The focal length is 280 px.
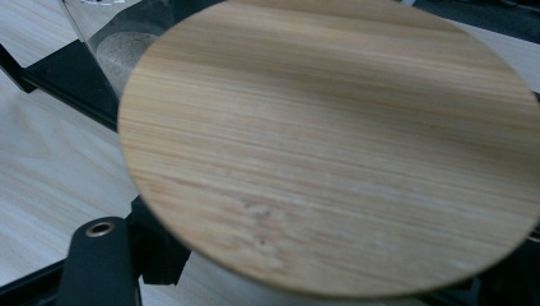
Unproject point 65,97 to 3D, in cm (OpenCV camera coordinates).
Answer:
(-15.2, -4.1, 20.4)

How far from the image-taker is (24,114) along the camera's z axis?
0.214m

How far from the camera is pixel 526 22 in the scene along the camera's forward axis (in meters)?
1.522

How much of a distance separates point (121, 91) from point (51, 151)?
0.223ft

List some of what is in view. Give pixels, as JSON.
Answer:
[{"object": "glass jar", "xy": [120, 43]}]

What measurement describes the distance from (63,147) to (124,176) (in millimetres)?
55

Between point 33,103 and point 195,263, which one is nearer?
point 195,263

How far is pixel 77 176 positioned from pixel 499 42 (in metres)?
0.428

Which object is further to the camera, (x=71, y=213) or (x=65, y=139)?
(x=65, y=139)

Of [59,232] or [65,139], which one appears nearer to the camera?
[59,232]

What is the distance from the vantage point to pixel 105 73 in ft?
0.584

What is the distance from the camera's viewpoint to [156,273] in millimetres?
76

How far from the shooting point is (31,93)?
22.7 cm

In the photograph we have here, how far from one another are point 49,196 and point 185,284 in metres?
0.108

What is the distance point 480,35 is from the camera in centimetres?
31.4

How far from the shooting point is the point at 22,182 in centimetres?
18.1

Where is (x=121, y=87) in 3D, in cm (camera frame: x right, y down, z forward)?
(-10.0, -4.4, 18.6)

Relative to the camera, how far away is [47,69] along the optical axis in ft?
0.727
